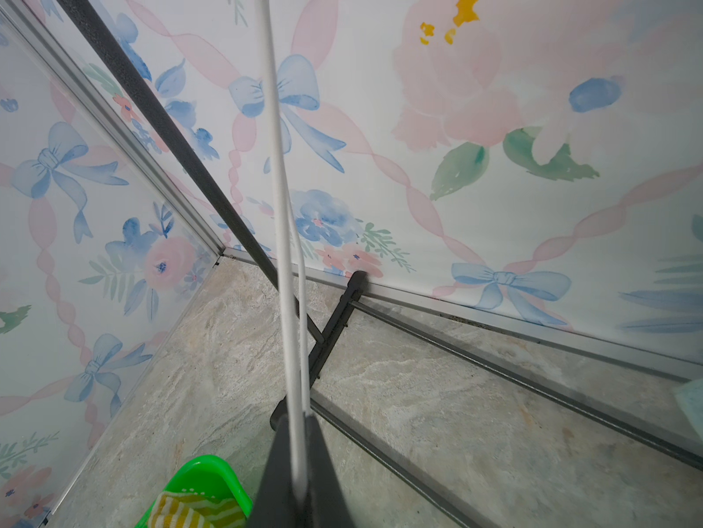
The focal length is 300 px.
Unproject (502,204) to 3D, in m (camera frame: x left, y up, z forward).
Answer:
(-0.177, 0.066, 0.387)

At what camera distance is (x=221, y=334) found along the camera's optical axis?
0.630 m

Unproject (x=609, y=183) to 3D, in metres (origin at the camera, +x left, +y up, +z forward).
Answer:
(-0.243, 0.072, 0.327)

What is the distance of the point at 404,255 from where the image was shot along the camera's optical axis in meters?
0.534

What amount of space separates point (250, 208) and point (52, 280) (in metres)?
0.399

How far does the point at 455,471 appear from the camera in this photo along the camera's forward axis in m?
0.423

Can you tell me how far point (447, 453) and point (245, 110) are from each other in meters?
0.537

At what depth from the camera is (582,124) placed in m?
0.296

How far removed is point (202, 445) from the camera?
50.0 centimetres

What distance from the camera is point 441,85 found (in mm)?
308

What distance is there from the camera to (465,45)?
0.277 m

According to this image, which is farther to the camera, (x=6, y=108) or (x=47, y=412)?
(x=47, y=412)

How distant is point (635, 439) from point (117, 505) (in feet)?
2.585

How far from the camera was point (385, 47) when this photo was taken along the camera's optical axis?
297 mm

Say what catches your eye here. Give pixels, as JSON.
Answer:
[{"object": "thin white wire hanger", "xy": [274, 137]}]

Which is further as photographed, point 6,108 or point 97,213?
point 97,213

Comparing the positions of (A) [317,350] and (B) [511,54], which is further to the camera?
(A) [317,350]

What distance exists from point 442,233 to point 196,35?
1.355 ft
